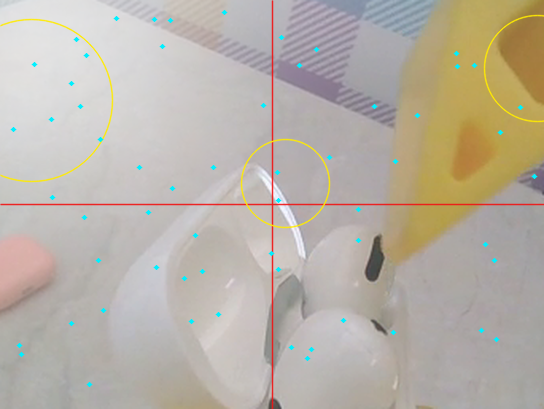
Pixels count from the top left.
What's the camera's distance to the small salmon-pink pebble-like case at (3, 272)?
41 cm
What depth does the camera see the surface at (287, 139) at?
64 cm
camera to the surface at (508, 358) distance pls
46 cm
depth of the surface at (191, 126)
62 cm
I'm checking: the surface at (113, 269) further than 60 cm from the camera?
No
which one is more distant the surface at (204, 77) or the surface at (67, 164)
The surface at (204, 77)
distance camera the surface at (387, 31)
73 cm
